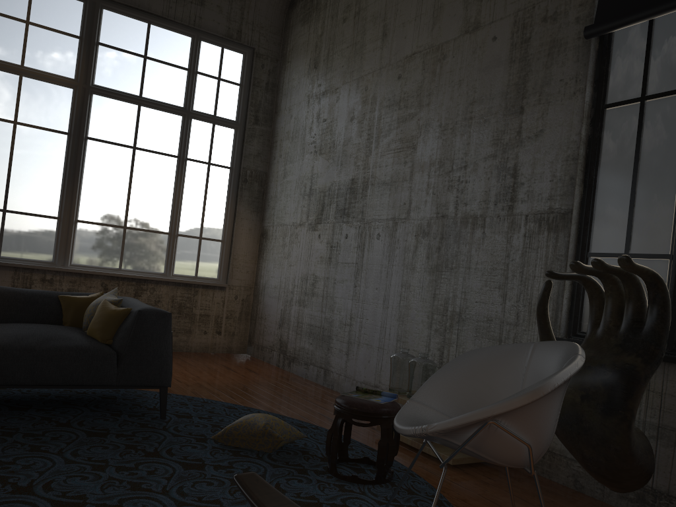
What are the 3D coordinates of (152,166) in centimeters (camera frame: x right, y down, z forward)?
(-243, -139, 769)

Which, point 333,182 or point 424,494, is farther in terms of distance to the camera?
point 333,182

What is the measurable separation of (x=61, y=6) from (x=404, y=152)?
462 centimetres

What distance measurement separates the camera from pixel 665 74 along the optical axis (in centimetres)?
374

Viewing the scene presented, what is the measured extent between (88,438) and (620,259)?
3.35m

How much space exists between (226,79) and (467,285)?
5.06m

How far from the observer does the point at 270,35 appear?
8410mm

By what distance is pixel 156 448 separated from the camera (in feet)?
12.2

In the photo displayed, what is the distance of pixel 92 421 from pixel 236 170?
482 cm

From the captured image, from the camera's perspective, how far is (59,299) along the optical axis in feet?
15.9

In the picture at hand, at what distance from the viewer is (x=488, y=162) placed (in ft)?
15.8

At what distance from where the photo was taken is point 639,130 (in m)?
3.84

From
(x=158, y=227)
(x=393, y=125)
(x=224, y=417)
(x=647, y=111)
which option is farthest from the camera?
(x=158, y=227)

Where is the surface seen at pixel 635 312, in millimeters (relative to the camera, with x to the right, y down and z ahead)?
(1605, 217, 3158)

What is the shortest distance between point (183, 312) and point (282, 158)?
2.51 metres

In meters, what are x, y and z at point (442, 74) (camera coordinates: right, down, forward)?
(0.97, -1.83, 5.42)

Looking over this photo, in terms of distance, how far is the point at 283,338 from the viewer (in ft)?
24.7

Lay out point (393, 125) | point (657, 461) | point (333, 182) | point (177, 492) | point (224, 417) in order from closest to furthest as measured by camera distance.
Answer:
point (177, 492)
point (657, 461)
point (224, 417)
point (393, 125)
point (333, 182)

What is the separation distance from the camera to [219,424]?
14.7 feet

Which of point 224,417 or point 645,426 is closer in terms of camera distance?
point 645,426

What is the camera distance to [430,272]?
5270mm

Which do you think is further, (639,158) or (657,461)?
(639,158)

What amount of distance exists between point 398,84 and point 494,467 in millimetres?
3811
